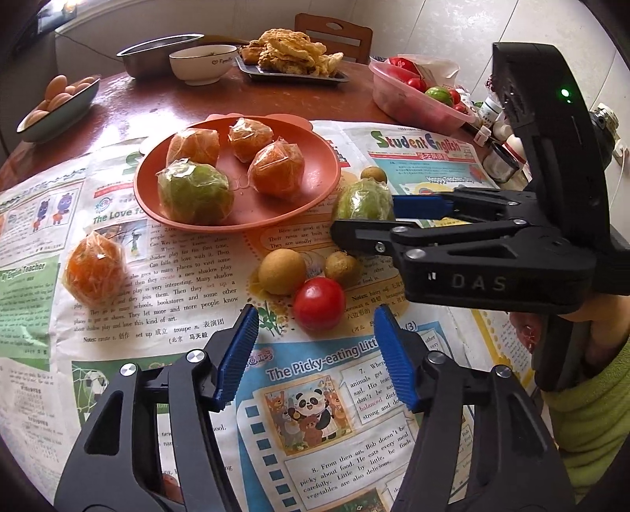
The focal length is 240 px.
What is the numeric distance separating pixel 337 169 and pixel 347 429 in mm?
173

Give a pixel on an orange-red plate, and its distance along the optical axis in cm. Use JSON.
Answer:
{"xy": [315, 158], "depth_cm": 19.6}

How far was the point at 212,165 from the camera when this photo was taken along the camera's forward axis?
159mm

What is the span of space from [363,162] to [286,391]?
0.217m

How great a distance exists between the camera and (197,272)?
0.445ft

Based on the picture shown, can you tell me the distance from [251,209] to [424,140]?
0.277 m

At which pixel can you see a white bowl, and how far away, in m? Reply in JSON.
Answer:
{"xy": [203, 63], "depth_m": 0.245}

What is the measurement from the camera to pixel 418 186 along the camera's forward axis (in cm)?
24.2

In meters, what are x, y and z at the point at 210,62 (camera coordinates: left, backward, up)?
(0.152, -0.249, 0.278)

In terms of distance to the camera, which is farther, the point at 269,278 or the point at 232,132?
the point at 232,132

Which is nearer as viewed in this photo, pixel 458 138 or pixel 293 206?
pixel 293 206

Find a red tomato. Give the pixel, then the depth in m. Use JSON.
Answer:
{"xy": [319, 309], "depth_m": 0.121}

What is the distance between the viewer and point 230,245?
0.151 meters

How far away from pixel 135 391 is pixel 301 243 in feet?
0.436

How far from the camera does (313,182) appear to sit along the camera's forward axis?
0.186 metres

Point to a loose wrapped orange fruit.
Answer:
[95,272]

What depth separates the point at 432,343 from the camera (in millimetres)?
144

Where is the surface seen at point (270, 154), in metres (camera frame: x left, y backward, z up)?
(0.030, -0.152, 0.066)

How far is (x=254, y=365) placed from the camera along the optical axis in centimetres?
11.6

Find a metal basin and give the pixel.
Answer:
(158, 55)

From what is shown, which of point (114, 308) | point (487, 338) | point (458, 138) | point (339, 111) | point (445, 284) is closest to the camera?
point (445, 284)

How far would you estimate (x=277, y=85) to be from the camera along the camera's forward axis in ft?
1.082
